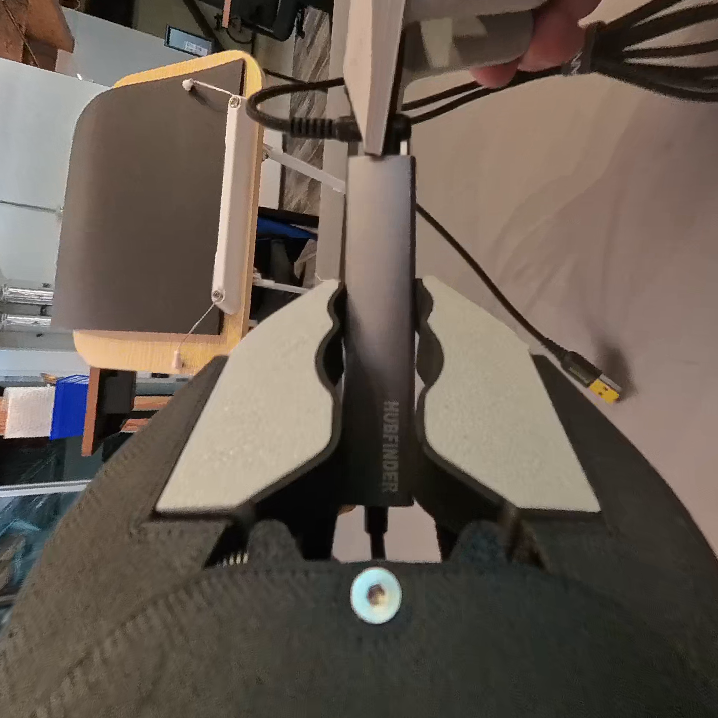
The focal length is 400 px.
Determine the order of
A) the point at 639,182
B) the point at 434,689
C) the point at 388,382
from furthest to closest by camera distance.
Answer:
the point at 639,182
the point at 388,382
the point at 434,689

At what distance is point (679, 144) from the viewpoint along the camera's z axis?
16.8 cm

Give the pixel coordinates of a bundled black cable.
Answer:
[705, 33]

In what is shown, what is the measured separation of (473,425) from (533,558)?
2.3 cm

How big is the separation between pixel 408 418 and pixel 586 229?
0.178 m

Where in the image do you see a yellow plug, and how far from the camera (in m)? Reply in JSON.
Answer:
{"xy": [601, 386], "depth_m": 0.197}

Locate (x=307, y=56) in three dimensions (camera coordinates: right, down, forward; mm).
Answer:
(-538, -3296, 4041)

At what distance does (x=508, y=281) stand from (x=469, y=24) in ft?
0.559

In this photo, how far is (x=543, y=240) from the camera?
243mm

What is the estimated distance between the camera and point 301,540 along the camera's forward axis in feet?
0.308

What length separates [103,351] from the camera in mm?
461

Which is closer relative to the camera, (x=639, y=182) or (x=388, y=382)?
(x=388, y=382)

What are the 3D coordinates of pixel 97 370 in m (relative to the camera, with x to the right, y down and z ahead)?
(-0.935, 0.022, 1.534)

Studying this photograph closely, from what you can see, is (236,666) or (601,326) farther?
(601,326)

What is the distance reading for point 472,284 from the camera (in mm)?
309

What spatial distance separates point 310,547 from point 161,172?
0.455 metres

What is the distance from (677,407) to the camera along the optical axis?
0.574 ft

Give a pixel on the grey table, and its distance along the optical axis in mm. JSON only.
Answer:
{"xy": [679, 225], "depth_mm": 170}

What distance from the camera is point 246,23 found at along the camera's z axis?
2.552 m

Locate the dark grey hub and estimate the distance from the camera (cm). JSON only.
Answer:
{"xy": [380, 303], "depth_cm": 11.7}

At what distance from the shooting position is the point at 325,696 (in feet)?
0.151

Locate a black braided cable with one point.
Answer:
[315,126]
